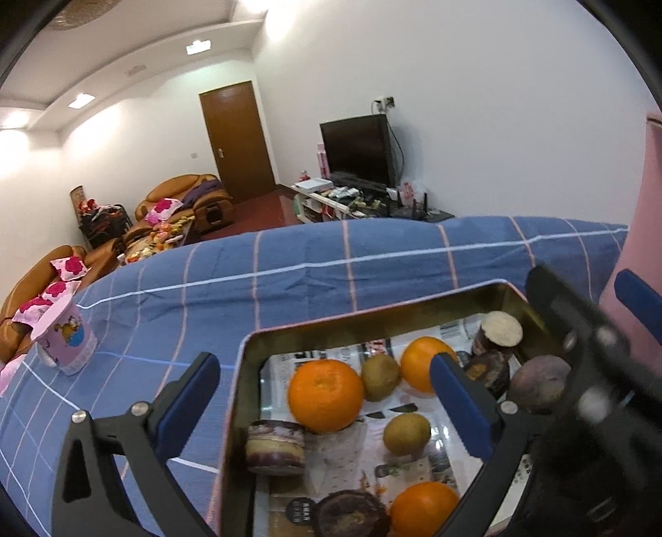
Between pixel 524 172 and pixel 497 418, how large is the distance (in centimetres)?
109.6

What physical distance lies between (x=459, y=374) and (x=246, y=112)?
4.475m

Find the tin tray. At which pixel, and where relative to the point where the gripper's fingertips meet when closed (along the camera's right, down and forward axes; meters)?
(248,372), offset (-0.050, 0.025, 0.027)

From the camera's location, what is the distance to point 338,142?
162.1 cm

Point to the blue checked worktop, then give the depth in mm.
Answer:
[290, 281], 224 mm

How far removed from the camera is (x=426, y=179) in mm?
1252

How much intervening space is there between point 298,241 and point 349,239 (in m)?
0.048

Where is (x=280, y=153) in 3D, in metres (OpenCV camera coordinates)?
(-0.653, -1.963, 3.468)

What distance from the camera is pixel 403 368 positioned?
15.0cm

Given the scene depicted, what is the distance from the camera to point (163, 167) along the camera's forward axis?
3107 mm

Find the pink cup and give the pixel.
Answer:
[66, 339]

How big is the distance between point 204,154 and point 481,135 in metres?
3.876

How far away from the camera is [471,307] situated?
0.569 ft

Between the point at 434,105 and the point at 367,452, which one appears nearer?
the point at 367,452

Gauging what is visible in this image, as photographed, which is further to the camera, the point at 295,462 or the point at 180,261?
the point at 180,261

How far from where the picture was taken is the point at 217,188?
10.029ft

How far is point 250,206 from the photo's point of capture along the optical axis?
3624 mm

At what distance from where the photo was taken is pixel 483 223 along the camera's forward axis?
0.207m

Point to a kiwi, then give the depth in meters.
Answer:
[380, 377], 0.147 meters

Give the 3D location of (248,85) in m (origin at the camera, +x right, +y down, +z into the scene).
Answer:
(-1.231, -3.232, 3.088)

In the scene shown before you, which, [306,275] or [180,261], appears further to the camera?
[180,261]
